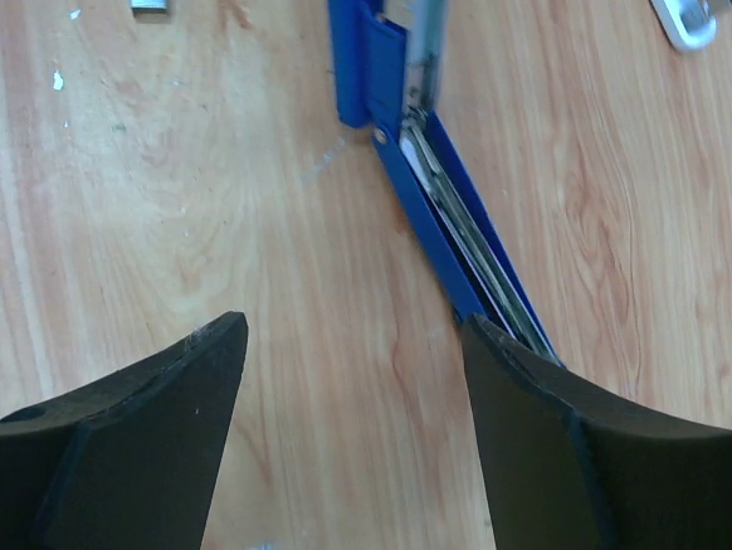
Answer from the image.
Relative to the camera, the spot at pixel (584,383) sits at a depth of 3.7 in.
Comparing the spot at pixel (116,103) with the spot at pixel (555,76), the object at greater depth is the spot at pixel (555,76).
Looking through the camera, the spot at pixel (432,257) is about 8.1 in away.
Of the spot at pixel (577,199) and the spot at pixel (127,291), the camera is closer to the spot at pixel (127,291).
